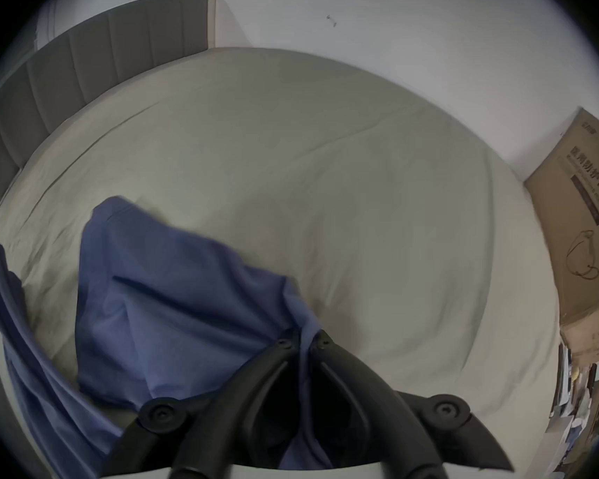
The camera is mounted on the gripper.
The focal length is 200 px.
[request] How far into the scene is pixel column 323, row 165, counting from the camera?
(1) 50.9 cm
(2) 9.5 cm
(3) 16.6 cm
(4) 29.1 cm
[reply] 3
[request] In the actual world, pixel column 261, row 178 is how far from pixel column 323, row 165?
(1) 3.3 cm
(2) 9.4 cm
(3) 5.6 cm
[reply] 3
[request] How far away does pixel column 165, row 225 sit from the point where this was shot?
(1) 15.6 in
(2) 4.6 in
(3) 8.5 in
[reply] 2
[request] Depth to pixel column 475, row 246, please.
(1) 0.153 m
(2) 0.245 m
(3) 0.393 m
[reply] 1
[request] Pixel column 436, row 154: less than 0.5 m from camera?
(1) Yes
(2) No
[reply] 1
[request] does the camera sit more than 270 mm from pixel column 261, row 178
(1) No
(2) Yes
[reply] 1
